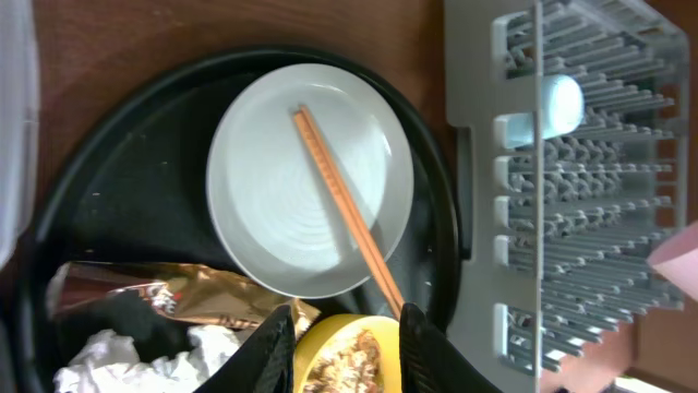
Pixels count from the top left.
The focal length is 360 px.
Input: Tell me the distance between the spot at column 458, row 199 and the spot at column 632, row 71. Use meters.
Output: 0.419
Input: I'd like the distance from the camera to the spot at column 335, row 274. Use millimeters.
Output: 311
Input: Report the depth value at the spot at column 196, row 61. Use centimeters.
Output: 23.2
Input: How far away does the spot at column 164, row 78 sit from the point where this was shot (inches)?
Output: 8.7
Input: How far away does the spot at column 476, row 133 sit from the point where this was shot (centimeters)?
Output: 37.2
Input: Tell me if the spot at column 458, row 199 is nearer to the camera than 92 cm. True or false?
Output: True
